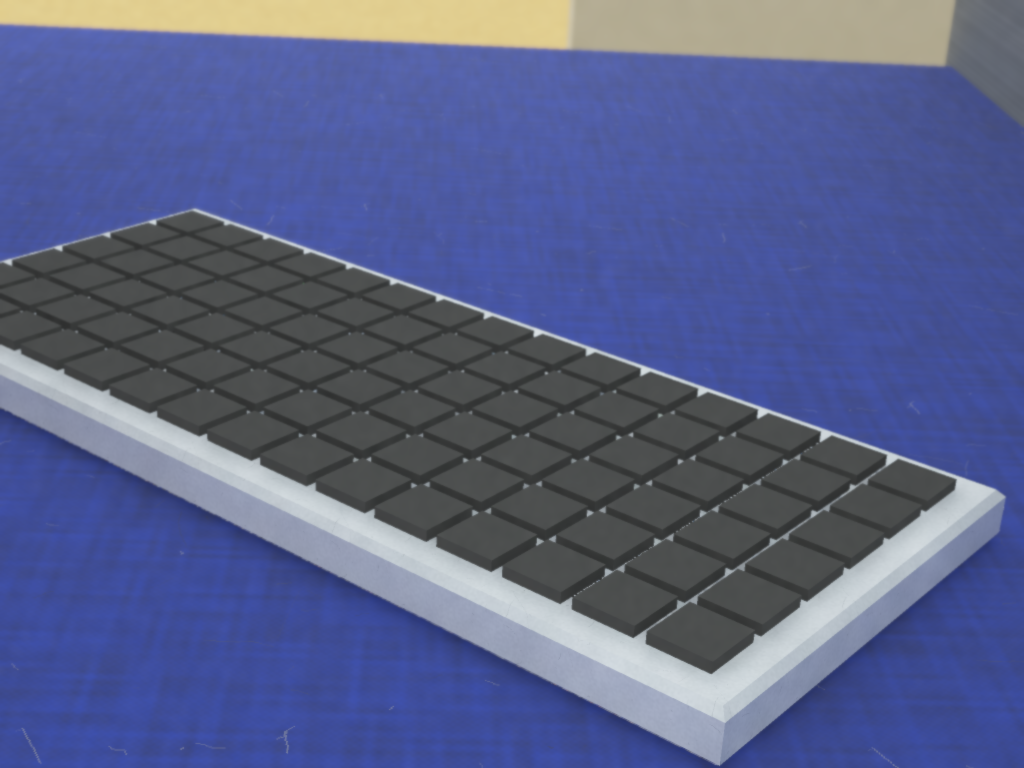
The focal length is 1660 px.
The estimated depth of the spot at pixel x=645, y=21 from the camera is 2.783 meters.
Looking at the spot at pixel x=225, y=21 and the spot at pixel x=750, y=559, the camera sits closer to the spot at pixel x=750, y=559.
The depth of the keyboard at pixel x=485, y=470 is 0.401 meters.
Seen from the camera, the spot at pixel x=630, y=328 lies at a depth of 0.536 meters.
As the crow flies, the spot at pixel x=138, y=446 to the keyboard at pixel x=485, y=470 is 0.089 meters.
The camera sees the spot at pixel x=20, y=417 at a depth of 0.451 meters.
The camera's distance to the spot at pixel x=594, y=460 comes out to 0.411 meters.
